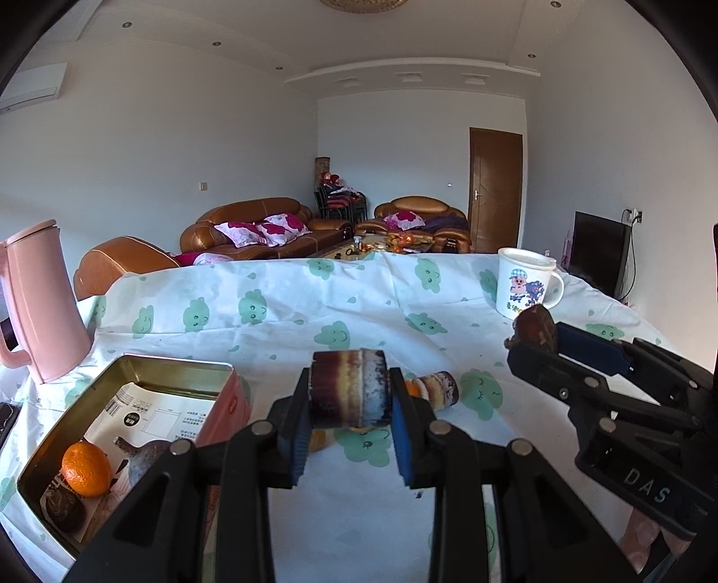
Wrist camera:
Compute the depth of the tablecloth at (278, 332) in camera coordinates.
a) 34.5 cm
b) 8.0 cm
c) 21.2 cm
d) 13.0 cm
a) 34.5 cm
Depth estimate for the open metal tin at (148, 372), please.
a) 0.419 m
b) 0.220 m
b) 0.220 m
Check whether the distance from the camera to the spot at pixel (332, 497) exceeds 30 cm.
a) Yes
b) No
b) No
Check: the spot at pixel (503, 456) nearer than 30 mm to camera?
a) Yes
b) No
b) No
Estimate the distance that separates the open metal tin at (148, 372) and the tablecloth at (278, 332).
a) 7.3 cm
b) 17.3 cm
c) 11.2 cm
b) 17.3 cm
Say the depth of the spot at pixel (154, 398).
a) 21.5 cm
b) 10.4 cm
a) 21.5 cm
